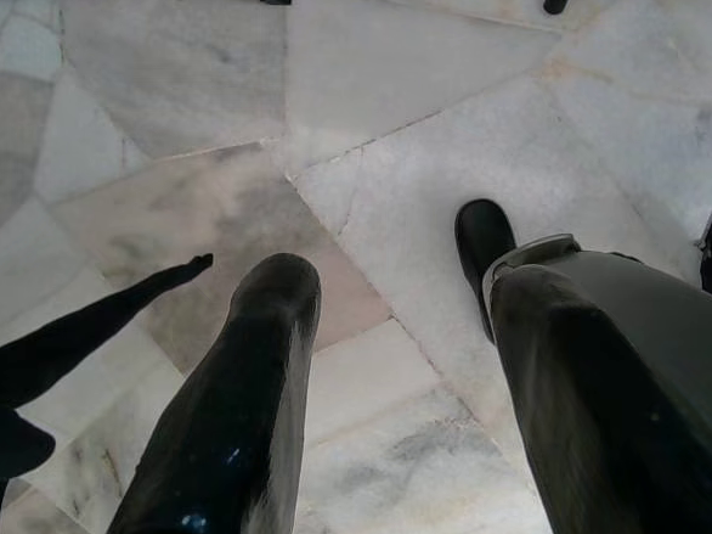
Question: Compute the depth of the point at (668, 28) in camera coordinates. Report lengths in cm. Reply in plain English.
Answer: 54.7 centimeters, roughly.

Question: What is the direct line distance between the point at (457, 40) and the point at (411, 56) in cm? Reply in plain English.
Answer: Straight line: 5.7 centimeters.

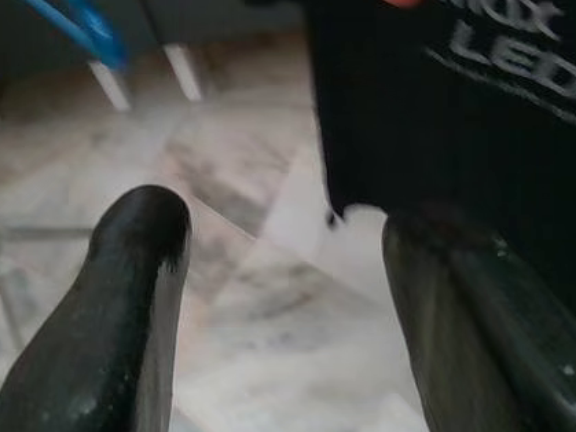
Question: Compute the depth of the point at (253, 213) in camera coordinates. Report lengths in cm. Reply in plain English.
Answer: 103.0 centimeters, roughly.

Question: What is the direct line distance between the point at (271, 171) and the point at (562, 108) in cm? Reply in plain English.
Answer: Straight line: 71.0 centimeters.

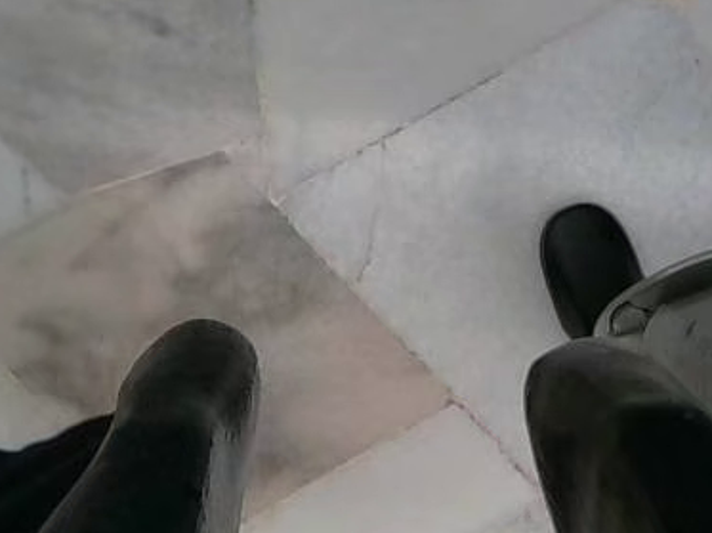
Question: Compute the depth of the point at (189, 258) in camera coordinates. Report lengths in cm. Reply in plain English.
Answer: 66.3 centimeters, roughly.

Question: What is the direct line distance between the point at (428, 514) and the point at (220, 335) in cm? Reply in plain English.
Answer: Straight line: 60.6 centimeters.

